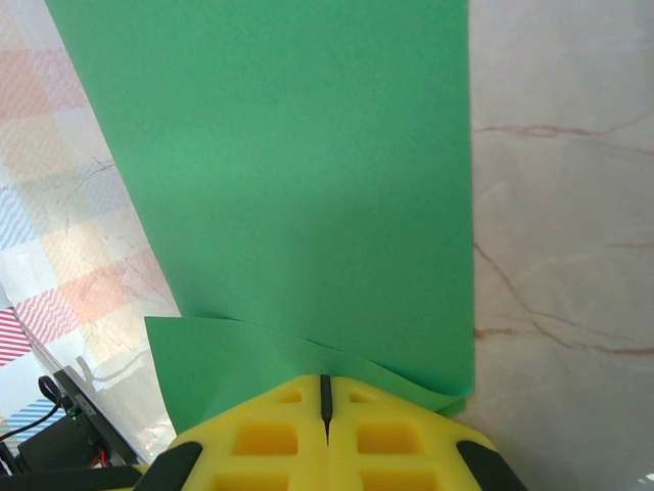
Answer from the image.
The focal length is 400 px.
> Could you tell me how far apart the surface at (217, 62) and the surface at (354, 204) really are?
Approximately 36 mm.
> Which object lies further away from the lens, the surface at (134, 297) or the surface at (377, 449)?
The surface at (134, 297).
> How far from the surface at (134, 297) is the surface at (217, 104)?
Approximately 120 mm.
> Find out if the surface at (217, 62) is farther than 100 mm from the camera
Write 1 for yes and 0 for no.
0
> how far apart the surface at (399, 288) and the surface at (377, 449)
Approximately 29 mm.
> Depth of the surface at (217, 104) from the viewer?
Approximately 77 mm.
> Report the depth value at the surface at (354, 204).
Approximately 65 mm.
